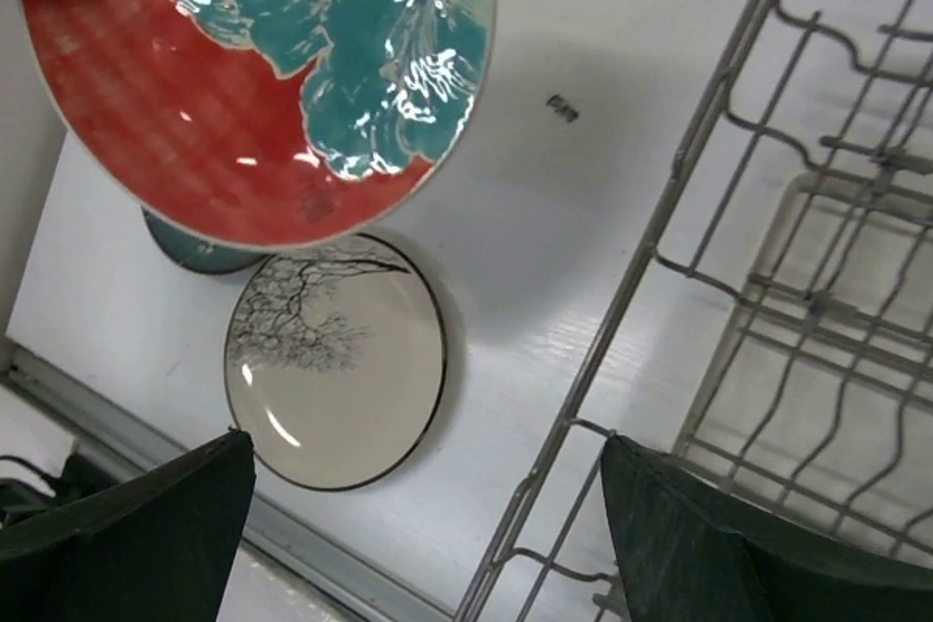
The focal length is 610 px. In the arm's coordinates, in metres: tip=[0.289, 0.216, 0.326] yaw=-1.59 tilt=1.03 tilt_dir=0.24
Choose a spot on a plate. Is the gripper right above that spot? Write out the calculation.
Plate: at (336, 333)
Spot straight below the gripper: (614, 439)
Gap right in the picture ≈ -0.225 m
Gap up in the picture ≈ 0.086 m
Picture right, in the arm's axes = (cos(yaw), sin(yaw)) = (cos(-1.59), sin(-1.59)) = (-0.019, -1.000)
Picture up, in the arm's axes = (-sin(yaw), cos(yaw)) = (1.000, -0.019)
Move = gap right × picture right + gap up × picture up = -0.225 × (-0.019, -1.000) + 0.086 × (1.000, -0.019) = (0.090, 0.223) m
New position = tip + move = (0.289, 0.216) + (0.090, 0.223) = (0.379, 0.439) m
Length of the move = √(0.090² + 0.223²) = 0.240 m
Lined up (within 0.02 m)? 0.240 ≥ 0.02, so no
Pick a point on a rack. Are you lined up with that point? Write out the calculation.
Rack: at (810, 423)
Spot straight below the gripper: (614, 439)
Gap right in the picture ≈ 0.117 m
Gap up in the picture ≈ 0.009 m
Picture right, in the arm's axes = (cos(yaw), sin(yaw)) = (cos(-1.59), sin(-1.59)) = (-0.019, -1.000)
Picture up, in the arm's axes = (-sin(yaw), cos(yaw)) = (1.000, -0.019)
Move = gap right × picture right + gap up × picture up = 0.117 × (-0.019, -1.000) + 0.009 × (1.000, -0.019) = (0.007, -0.117) m
New position = tip + move = (0.289, 0.216) + (0.007, -0.117) = (0.296, 0.099) m
Length of the move = √(0.007² + (-0.117)²) = 0.117 m
Lined up (within 0.02 m)? 0.117 ≥ 0.02, so no
